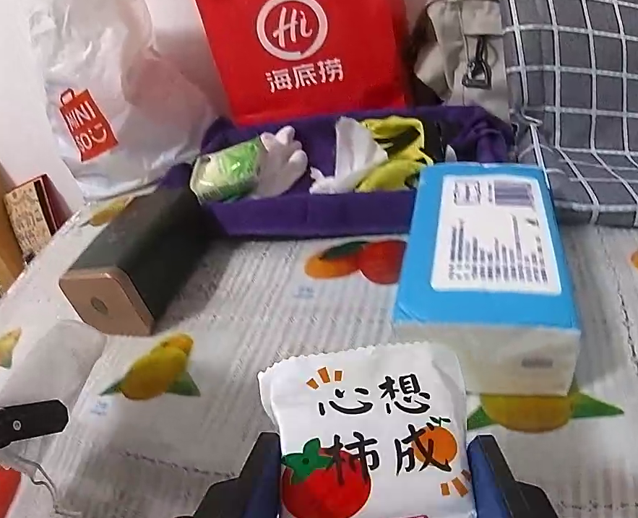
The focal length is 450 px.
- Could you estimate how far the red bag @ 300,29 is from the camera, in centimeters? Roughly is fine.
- 47 cm
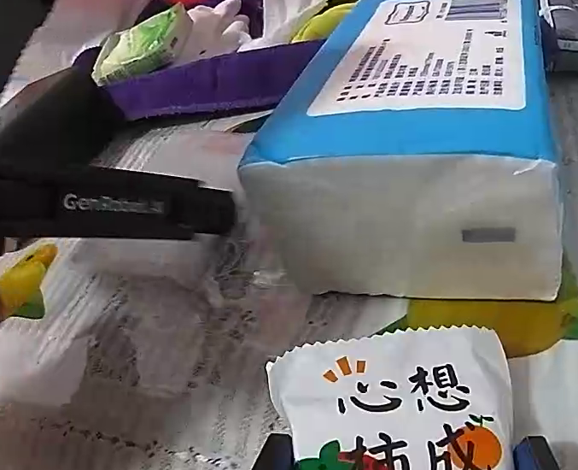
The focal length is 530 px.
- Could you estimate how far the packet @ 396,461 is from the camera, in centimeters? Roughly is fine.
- 10 cm
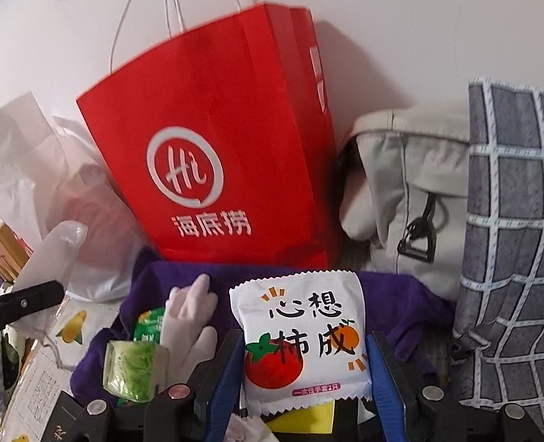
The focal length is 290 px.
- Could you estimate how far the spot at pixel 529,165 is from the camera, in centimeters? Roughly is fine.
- 12 cm
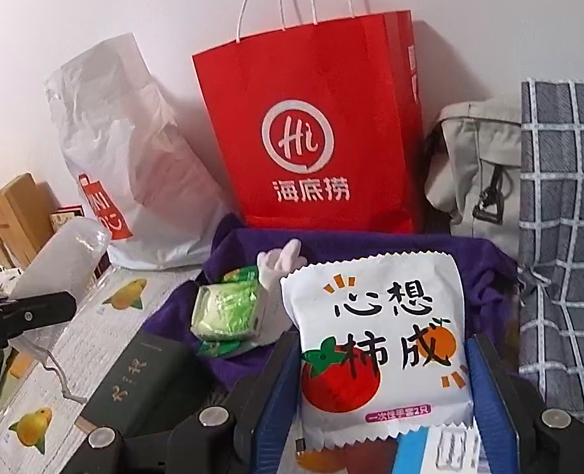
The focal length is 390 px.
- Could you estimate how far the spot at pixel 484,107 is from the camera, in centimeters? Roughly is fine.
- 33 cm
